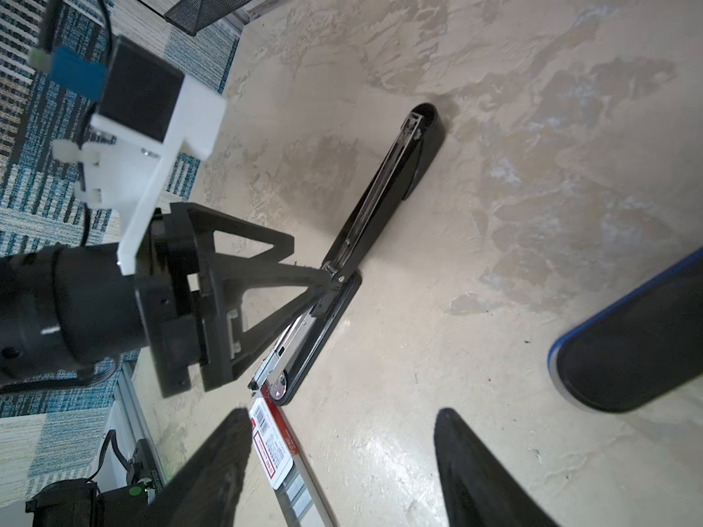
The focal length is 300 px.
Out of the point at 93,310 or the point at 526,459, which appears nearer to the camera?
the point at 93,310

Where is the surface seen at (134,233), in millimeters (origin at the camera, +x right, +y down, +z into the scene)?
(-98, -13, 130)

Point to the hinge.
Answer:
(338, 273)

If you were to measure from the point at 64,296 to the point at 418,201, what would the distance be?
0.741 feet

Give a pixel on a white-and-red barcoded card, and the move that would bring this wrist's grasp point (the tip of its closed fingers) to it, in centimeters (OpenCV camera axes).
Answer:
(273, 447), offset (-7.1, 11.4, 18.7)

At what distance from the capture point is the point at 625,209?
0.163 m

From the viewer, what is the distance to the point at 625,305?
0.150 metres

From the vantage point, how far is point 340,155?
0.316m

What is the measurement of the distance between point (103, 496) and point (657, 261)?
24.10 inches

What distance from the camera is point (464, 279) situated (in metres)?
0.210

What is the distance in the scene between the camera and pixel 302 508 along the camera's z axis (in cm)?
25.1

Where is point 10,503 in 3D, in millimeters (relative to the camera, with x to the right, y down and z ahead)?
(-667, 440, 563)

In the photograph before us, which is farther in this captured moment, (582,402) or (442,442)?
(582,402)

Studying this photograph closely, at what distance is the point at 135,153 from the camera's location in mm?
128

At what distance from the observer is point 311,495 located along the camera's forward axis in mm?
249

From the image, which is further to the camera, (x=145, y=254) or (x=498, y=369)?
(x=498, y=369)

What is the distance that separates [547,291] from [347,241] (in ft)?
0.467

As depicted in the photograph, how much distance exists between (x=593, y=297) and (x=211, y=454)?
191 millimetres

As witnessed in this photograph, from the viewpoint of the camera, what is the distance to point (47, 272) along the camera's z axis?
13.2 cm
